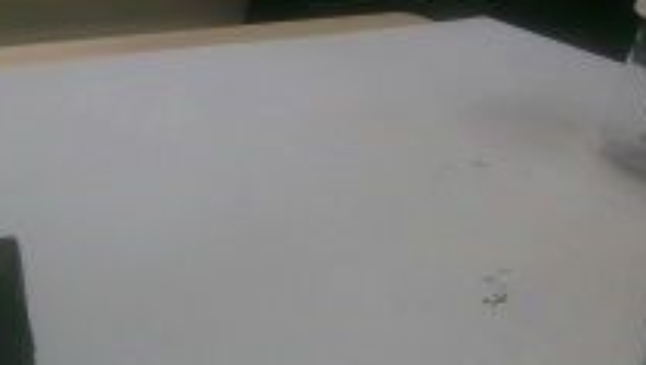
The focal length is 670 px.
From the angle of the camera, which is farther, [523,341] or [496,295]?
[496,295]

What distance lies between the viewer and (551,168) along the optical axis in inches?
15.59

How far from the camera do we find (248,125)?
1.260 feet

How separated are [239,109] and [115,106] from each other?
0.072 m

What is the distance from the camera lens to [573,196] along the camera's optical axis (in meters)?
0.366

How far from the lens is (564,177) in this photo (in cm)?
38.7

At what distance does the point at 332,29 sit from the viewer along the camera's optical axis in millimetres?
673

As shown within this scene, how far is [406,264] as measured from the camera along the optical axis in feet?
0.924

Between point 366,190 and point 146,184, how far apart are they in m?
0.106

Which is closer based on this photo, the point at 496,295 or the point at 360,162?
the point at 496,295

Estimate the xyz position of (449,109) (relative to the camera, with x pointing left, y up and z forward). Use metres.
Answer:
(-0.083, 0.047, 0.455)

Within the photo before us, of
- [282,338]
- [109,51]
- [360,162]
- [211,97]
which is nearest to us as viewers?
[282,338]

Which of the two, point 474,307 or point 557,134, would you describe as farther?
point 557,134

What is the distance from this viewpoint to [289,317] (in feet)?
0.780

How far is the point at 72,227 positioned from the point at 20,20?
142.8 centimetres

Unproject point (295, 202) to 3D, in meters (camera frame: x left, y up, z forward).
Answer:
(0.013, -0.010, 0.313)

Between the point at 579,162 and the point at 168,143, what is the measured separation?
0.785ft

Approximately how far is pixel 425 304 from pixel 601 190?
0.553ft

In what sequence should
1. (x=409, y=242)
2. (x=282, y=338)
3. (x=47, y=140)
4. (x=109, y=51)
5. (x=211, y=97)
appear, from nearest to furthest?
(x=282, y=338), (x=409, y=242), (x=47, y=140), (x=211, y=97), (x=109, y=51)

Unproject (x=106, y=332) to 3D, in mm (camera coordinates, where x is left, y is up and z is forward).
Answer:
(72, -50, 215)

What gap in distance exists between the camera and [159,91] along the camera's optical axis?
40.6cm

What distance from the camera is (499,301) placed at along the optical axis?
268 mm

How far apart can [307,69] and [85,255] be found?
0.267 meters
